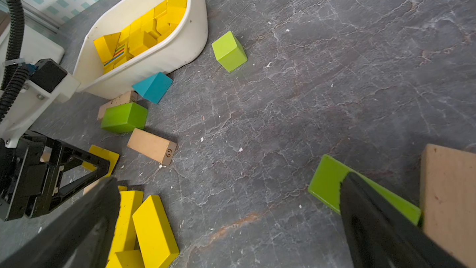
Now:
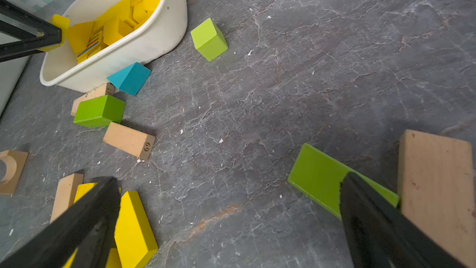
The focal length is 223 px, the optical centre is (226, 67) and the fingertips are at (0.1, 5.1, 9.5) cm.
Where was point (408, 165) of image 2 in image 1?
[430, 180]
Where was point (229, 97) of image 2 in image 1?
[248, 107]
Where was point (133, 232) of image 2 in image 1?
[155, 235]
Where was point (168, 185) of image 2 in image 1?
[189, 191]
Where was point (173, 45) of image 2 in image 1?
[194, 56]
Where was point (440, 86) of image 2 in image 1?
[463, 101]
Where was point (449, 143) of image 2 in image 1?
[473, 159]
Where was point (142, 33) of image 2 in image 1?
[167, 45]
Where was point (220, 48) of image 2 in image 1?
[240, 59]
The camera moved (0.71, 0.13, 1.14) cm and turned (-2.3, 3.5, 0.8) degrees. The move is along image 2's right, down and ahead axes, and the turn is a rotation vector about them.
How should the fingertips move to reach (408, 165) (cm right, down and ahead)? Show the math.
In image 1: (430, 180)
Lens distortion: small
Corrected for the turn = (430, 180) rotated by (2.3, -3.5, -0.8) degrees = (404, 161)
Shift in x = 404 - 408 = -4 px, too small to triangulate
Depth: about 13.1 cm
Right of the camera: about 10.7 cm
Down from the camera: about 5.4 cm
Offset = (right, down, depth) - fingertips = (10.7, 5.4, 13.1) - (0.1, 5.1, 9.5) = (10.6, 0.3, 3.6) cm
Between the fingers? no
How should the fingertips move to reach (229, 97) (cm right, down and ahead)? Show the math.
In image 1: (248, 107)
Lens distortion: small
Corrected for the turn = (248, 107) rotated by (2.3, -3.5, -0.8) degrees = (235, 97)
Shift in x = 235 - 229 = 6 px, too small to triangulate
Depth: about 24.3 cm
Right of the camera: about 0.3 cm
Down from the camera: about 3.1 cm
Offset = (right, down, depth) - fingertips = (0.3, 3.1, 24.3) - (0.1, 5.1, 9.5) = (0.2, -2.0, 14.8) cm
Between the fingers? no
